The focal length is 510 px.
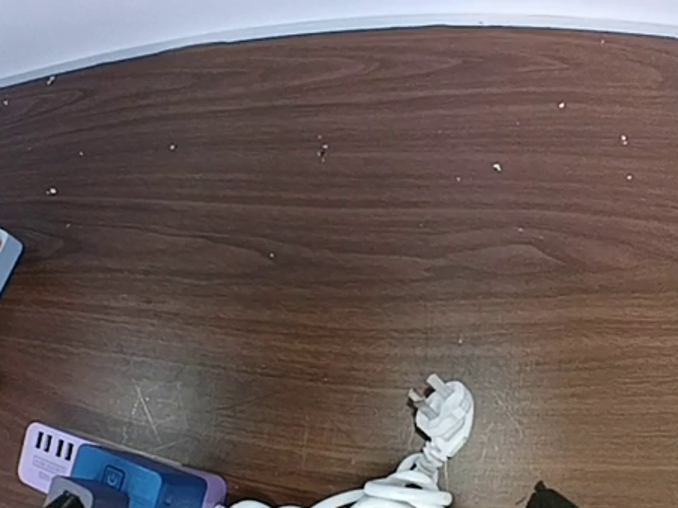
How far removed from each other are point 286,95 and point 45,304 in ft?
0.936

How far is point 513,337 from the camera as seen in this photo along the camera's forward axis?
1.046ft

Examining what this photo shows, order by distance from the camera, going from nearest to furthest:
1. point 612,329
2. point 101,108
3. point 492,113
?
point 612,329, point 492,113, point 101,108

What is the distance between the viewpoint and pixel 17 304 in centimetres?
40.5

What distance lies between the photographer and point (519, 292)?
33.0cm

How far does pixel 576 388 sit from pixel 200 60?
0.449 metres

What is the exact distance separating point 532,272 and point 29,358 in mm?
410

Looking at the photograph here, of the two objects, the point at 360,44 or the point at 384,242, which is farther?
the point at 360,44

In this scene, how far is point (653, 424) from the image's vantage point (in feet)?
0.905

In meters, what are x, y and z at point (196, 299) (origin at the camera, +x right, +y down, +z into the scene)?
(-0.107, 0.034, 0.372)

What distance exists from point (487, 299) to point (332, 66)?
25.2 cm

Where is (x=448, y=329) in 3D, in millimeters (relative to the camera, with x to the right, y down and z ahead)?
(73, 50, 329)

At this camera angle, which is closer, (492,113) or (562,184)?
(562,184)

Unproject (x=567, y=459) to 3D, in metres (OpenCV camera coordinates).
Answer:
(0.145, 0.126, 0.280)

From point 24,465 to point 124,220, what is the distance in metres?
0.223

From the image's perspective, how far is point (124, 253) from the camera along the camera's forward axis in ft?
1.321

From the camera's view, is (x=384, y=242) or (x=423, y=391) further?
(x=384, y=242)

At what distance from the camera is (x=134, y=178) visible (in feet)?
1.428

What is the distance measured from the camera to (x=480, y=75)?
1.346ft

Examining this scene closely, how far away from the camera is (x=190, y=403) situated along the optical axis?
13.35 inches

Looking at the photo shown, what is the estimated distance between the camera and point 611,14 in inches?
16.29

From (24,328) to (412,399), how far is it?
0.337 m

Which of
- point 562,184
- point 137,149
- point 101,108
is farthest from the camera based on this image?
point 101,108
